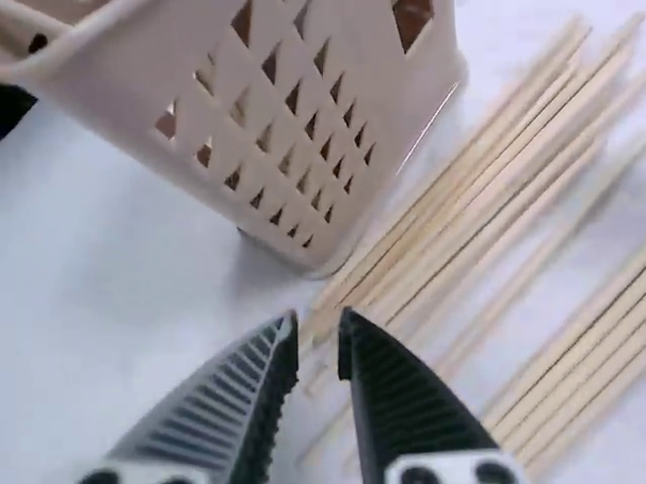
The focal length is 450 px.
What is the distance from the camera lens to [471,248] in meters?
0.203

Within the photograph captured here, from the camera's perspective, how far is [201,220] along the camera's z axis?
10.46 inches

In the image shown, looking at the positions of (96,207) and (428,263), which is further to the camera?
(96,207)

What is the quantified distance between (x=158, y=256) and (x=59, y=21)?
0.152 metres

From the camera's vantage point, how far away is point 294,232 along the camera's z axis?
0.609ft

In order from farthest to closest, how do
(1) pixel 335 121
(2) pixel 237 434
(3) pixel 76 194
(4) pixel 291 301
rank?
(3) pixel 76 194, (4) pixel 291 301, (1) pixel 335 121, (2) pixel 237 434

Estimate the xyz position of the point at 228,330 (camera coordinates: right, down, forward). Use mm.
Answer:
(-49, 44, 234)

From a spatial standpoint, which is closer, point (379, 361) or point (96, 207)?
point (379, 361)

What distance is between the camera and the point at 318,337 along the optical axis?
0.703 ft

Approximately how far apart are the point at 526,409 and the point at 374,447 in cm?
11.6

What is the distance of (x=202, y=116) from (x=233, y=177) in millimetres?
27

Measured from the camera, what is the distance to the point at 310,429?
20.3 centimetres

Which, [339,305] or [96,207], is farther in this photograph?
[96,207]

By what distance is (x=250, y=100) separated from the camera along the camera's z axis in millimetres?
129

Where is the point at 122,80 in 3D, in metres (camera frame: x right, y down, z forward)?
(-0.043, -0.035, 0.098)

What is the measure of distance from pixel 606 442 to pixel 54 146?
1.238ft

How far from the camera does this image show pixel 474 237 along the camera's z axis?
204 mm

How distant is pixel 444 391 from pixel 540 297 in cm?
10.9

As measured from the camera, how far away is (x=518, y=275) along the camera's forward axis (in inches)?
7.56

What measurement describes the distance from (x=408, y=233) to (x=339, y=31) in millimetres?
101

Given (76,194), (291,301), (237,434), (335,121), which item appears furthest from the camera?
(76,194)

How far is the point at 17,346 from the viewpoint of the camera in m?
0.284

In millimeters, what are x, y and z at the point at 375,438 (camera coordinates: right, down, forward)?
(10, 36, 86)
